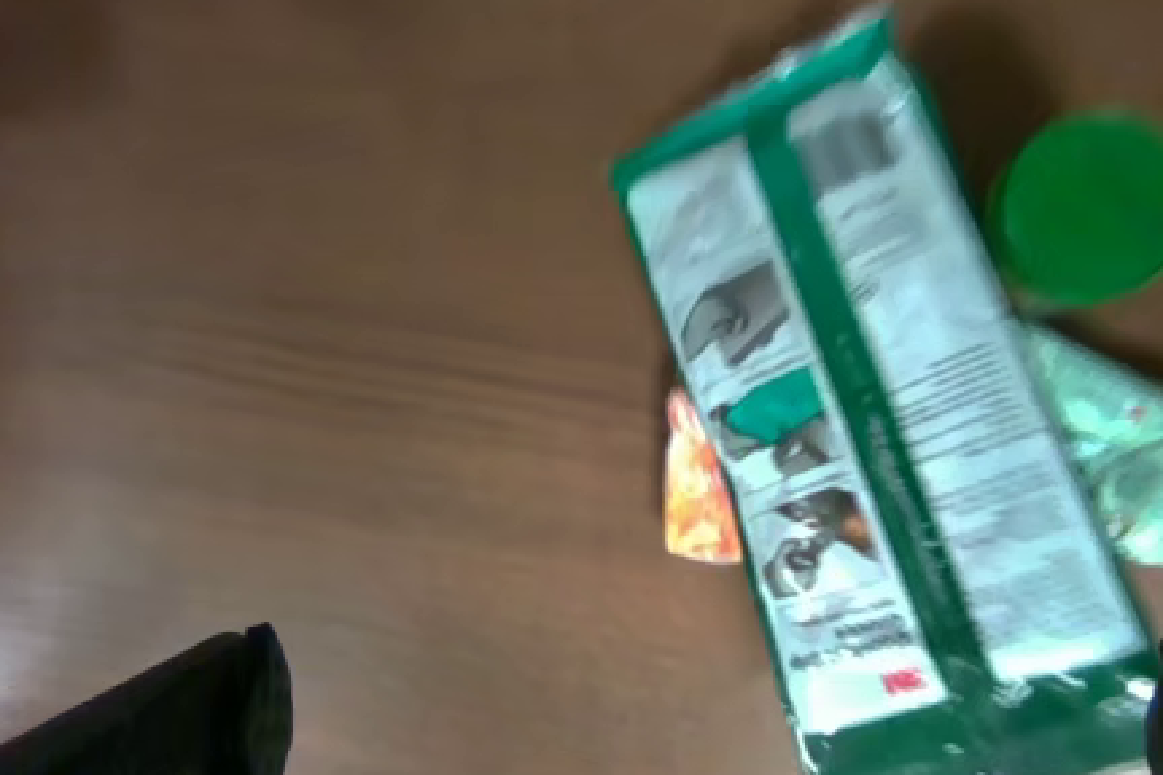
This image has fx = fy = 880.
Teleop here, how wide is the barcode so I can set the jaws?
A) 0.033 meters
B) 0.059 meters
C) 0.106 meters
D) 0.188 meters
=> A
